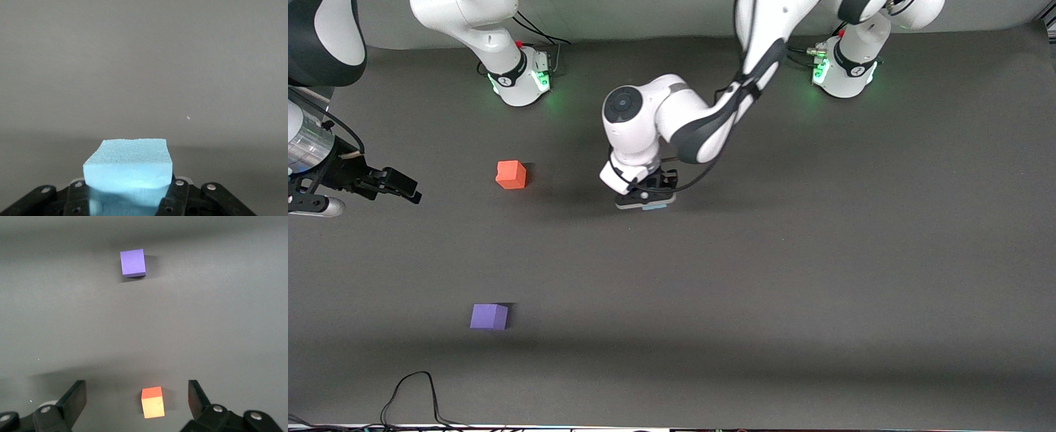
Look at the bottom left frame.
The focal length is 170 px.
How wide is the orange block at column 152, row 401 where the fingers would close on it?
63 mm.
What's the distance to the orange block at column 152, row 401 from the camera position?
514 mm.
